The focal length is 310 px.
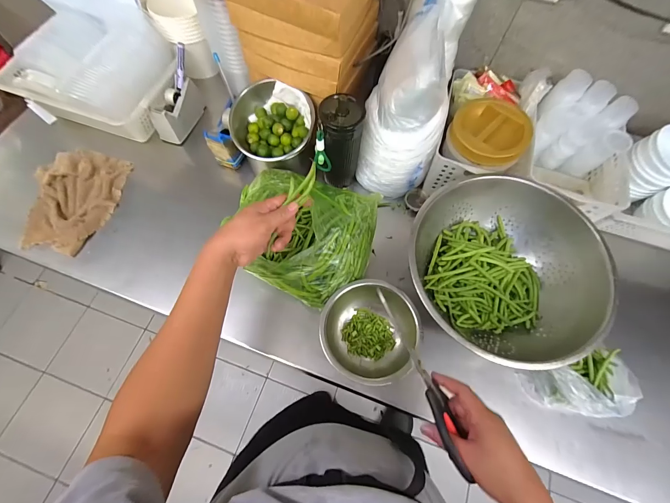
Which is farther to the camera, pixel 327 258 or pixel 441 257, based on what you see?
pixel 441 257

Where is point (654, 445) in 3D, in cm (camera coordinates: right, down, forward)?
(54.7, 33.1, 53.1)

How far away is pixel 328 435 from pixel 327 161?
0.487 metres

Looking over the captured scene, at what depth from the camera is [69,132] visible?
80.6cm

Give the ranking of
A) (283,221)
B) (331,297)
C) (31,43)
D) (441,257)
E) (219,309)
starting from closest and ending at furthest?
(219,309), (283,221), (331,297), (441,257), (31,43)

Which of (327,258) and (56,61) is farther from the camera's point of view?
(56,61)

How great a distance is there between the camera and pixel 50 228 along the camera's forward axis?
65.9 cm

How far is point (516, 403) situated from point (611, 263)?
28.6 centimetres

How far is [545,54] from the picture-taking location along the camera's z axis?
627 mm

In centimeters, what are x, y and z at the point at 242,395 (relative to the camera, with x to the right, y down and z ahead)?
(-40.3, 62.8, 135.6)

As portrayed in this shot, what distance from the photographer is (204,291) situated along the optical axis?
1.309 feet

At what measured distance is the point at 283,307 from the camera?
71.6cm

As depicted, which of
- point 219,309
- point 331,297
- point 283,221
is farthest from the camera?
point 331,297

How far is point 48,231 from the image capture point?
2.157 ft

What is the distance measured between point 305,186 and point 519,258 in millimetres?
453

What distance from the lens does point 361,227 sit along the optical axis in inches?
22.46

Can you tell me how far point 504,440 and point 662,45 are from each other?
0.730m

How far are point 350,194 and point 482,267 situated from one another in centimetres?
28.7

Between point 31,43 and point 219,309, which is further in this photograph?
point 31,43

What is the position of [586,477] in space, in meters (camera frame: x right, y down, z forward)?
(0.419, 0.376, 0.517)

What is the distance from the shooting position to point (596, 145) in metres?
0.627

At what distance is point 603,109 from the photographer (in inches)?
24.23

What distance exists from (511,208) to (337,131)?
1.228 ft
